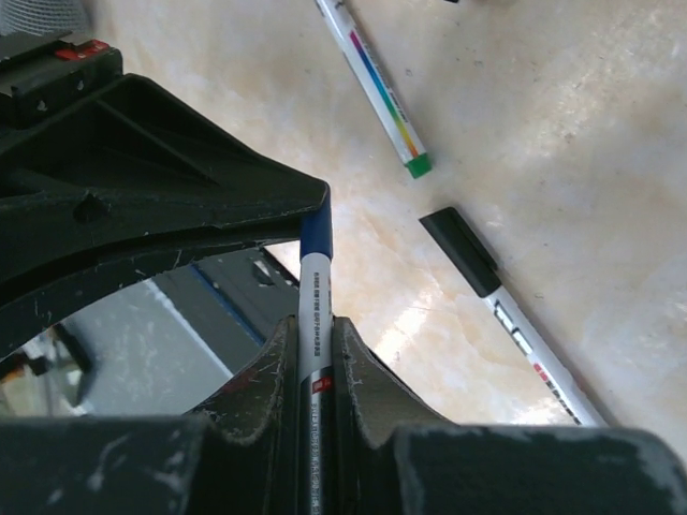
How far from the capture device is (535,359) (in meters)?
0.186

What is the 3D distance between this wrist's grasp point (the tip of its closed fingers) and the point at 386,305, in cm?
9.4

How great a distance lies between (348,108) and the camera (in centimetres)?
20.8

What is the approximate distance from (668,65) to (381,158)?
0.106 metres

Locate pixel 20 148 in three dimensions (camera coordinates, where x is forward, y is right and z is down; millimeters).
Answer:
(115, -82, -28)

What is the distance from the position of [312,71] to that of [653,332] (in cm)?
17.3

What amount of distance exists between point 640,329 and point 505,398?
6.9 centimetres

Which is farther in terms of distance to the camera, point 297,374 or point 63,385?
point 63,385

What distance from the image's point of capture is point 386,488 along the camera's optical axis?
0.104ft

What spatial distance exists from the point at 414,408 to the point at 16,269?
0.329ft

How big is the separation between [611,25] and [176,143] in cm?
14.2

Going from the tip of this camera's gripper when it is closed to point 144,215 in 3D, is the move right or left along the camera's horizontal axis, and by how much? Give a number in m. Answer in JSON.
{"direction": "left", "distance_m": 0.049}

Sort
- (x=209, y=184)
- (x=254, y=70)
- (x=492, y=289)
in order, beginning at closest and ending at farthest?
(x=209, y=184), (x=492, y=289), (x=254, y=70)

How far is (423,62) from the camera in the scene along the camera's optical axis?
0.180 metres

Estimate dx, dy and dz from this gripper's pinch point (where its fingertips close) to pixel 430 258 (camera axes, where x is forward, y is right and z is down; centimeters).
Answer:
(6.2, 4.7, -2.1)

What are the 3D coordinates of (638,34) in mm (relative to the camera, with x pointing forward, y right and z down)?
(138, 87, -66)

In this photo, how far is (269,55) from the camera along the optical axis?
0.733 feet

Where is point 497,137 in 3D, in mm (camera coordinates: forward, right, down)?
(173, 57, -44)

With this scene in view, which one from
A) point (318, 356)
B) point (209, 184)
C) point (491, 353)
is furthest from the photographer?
point (491, 353)

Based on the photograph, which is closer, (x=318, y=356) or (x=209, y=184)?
(x=318, y=356)

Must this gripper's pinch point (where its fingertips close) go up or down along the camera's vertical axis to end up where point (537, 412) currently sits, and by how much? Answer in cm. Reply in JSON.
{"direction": "down", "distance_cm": 4.7}

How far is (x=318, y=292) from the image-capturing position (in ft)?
0.457

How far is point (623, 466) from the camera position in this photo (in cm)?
3.2

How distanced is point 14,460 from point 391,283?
205mm

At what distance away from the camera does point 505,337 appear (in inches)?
7.98

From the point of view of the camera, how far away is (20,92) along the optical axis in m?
0.117
